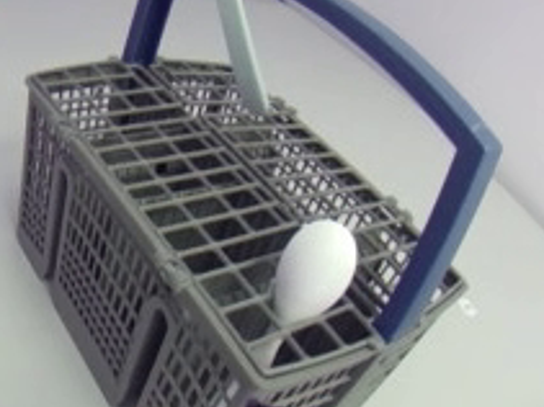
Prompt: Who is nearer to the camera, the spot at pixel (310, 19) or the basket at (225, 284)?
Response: the basket at (225, 284)

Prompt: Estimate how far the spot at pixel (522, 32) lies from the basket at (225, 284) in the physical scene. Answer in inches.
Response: approximately 25.2 in

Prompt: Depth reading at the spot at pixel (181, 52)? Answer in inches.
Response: approximately 27.6 in

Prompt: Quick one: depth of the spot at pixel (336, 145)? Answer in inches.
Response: approximately 25.0 in

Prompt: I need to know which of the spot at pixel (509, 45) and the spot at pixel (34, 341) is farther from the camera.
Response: the spot at pixel (509, 45)

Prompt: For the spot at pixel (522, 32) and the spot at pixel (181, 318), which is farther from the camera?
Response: the spot at pixel (522, 32)

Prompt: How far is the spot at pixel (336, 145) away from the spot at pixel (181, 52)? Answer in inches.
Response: approximately 8.8 in

